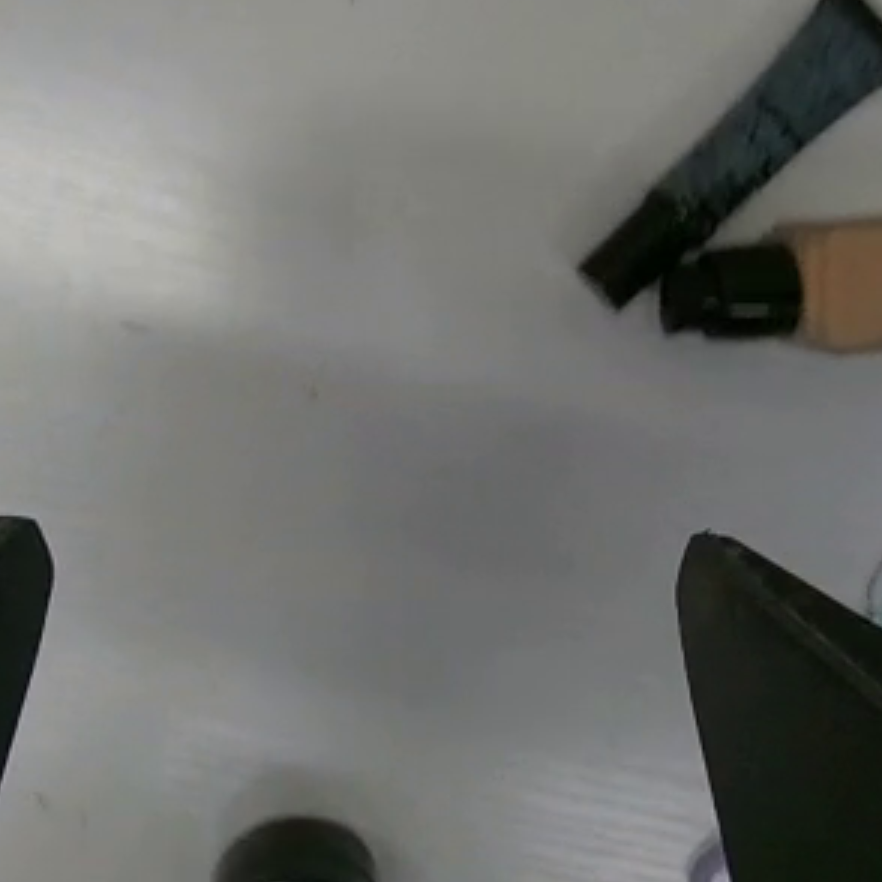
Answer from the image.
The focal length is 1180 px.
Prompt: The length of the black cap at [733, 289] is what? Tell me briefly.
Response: Looks like 0.032 m.

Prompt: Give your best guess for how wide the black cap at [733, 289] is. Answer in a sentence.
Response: It measures about 0.020 m.

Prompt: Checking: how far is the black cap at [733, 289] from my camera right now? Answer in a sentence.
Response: It's about 0.275 m away.

